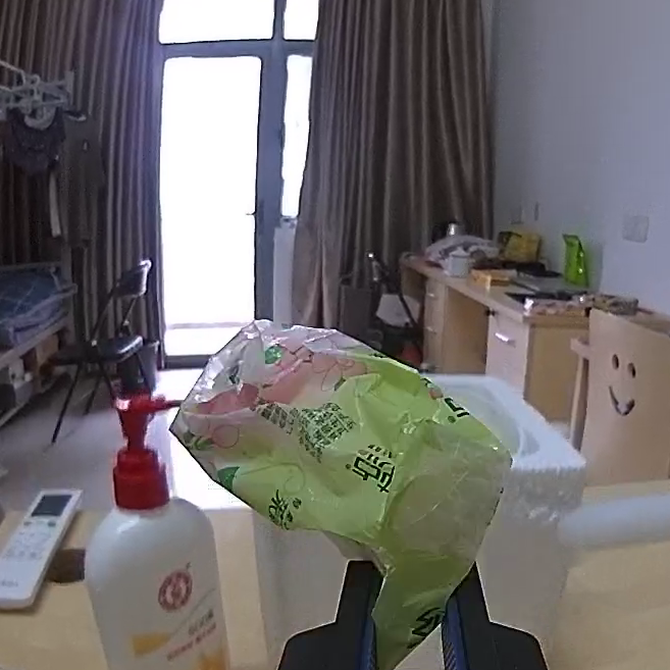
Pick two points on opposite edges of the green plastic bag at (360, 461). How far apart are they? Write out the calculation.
Real size ~ 3.9 cm
Edge pixels: (284, 527), (440, 392)
Size in the image = sqrt((440 - 284)**2 + (527 - 392)**2) = 206 px
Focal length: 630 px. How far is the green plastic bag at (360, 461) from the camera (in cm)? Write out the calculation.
Depth = focal length * real size / size in the image = 630 * 3.9 / 206 = 11.9 cm
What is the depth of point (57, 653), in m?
0.37
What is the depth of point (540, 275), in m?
2.79
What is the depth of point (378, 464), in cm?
10.9
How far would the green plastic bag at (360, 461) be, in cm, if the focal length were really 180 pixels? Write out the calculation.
Depth = focal length * real size / size in the image = 180 * 3.9 / 206 = 3.4 cm
